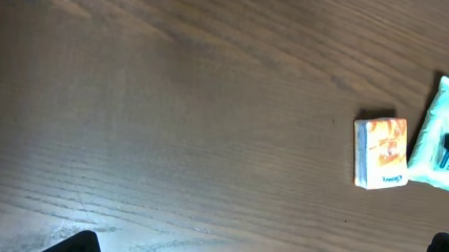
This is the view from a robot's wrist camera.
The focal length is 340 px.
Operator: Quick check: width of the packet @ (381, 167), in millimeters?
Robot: Approx. 53 millimeters
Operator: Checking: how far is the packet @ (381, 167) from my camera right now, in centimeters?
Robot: Approx. 36.4 centimeters
